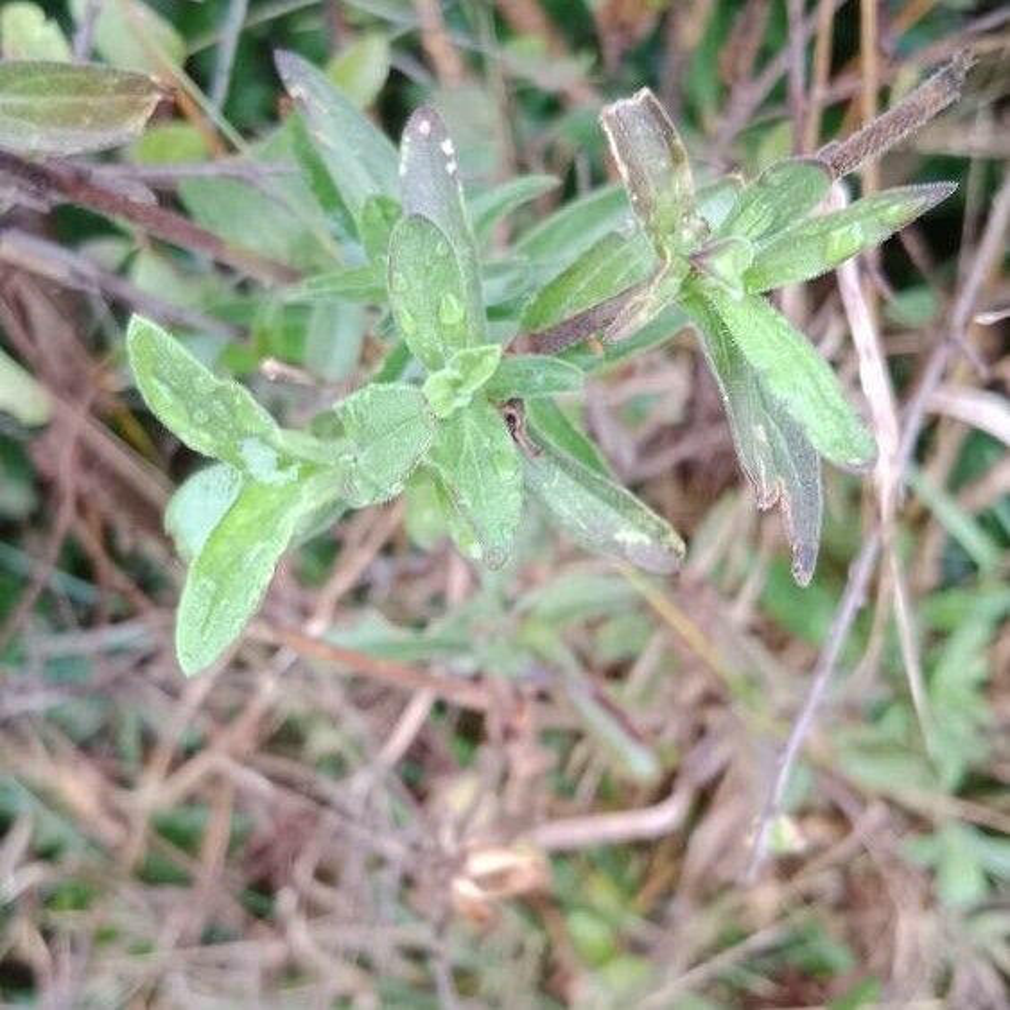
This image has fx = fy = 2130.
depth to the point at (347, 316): 34.0 cm
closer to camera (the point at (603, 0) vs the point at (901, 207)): the point at (901, 207)
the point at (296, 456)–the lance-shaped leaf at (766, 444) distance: 5.7 cm
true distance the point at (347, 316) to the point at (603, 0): 8.3 cm
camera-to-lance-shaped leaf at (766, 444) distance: 25.3 cm
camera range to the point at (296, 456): 26.1 cm
